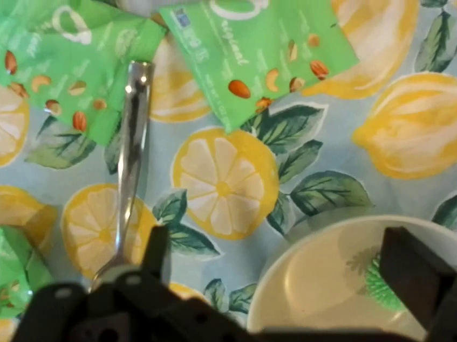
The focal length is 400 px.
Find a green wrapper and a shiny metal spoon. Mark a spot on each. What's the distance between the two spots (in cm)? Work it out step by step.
Green wrapper: pixel (1, 272), depth ≈ 26.4 cm
Shiny metal spoon: pixel (141, 69), depth ≈ 25.1 cm
Gap in the image plane ≈ 16.2 cm
Depth gap = 26.4 - 25.1 = 1.3 cm
Distance = sqrt(gap in the image plane^2 + depth gap^2) = sqrt(16.2^2 + 1.3^2) = 16.3 cm
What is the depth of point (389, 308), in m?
0.291
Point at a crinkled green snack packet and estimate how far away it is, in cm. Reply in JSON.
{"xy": [263, 46], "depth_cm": 23.0}
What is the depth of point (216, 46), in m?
0.232
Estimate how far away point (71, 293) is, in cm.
10.7
